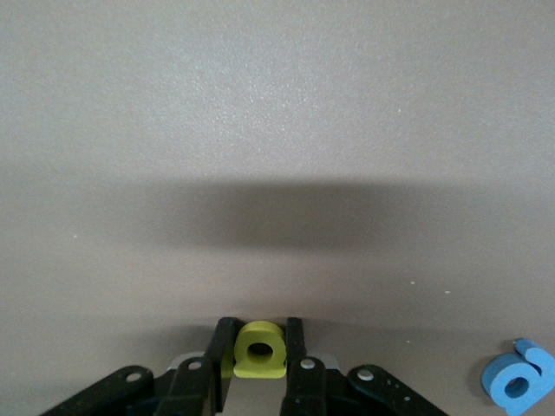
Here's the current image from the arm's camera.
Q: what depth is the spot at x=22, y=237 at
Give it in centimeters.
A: I'd estimate 15.2 centimeters.
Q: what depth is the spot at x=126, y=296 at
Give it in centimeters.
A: I'd estimate 15.6 centimeters.
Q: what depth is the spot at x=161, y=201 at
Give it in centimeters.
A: I'd estimate 14.8 centimeters.
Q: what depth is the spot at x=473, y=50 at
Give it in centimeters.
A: I'd estimate 13.6 centimeters.
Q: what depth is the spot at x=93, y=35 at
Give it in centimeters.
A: I'd estimate 13.7 centimeters.
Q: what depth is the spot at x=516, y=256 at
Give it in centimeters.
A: I'd estimate 15.0 centimeters.
